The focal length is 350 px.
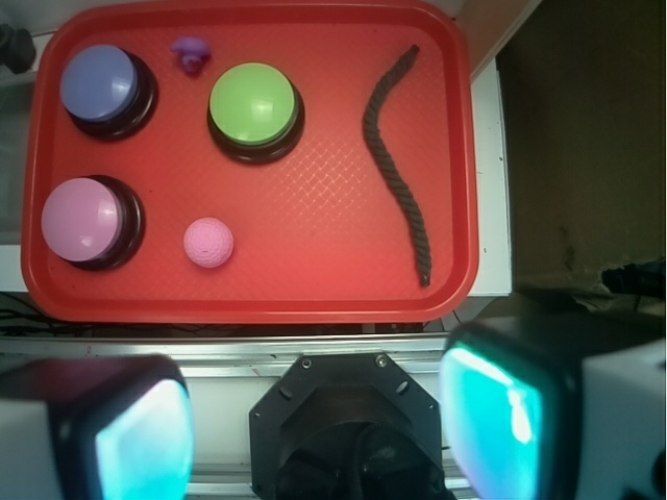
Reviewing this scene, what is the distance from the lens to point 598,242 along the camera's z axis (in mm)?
271

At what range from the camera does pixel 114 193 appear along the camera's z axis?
0.286 meters

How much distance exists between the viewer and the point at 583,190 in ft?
0.911

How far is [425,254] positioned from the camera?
31.0cm

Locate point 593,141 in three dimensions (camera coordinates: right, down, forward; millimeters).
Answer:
(228, -94, 263)

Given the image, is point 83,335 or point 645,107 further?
point 83,335

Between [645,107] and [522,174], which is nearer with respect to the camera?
[645,107]

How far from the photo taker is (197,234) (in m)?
0.282

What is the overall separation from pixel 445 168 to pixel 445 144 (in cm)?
2.3

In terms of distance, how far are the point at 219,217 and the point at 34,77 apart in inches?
9.65

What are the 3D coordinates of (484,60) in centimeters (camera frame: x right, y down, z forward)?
(14.7, -17.1, 28.9)

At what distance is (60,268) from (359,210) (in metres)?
0.278

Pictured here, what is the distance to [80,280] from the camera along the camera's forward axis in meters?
0.301

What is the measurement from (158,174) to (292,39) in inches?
7.14

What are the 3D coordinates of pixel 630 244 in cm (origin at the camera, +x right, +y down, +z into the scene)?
(24.1, -0.8, 24.4)

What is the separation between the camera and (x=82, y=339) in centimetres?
30.7

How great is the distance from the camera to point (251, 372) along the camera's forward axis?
298 millimetres

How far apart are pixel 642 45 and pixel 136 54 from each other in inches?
16.72

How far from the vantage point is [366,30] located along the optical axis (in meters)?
0.325

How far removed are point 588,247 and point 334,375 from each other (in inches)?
9.57
